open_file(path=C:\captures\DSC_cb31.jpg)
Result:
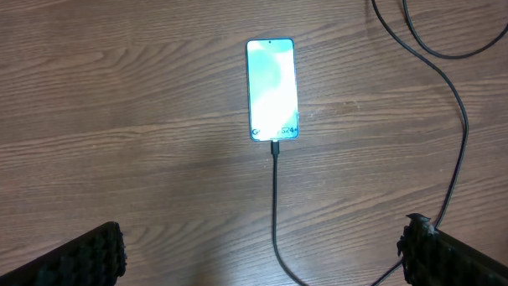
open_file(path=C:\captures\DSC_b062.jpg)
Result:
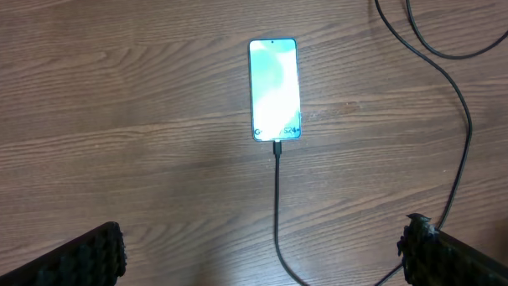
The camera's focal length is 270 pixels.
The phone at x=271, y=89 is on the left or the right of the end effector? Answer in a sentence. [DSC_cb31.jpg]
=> That's right.
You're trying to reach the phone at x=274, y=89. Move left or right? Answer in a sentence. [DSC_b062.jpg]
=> I'm going with right.
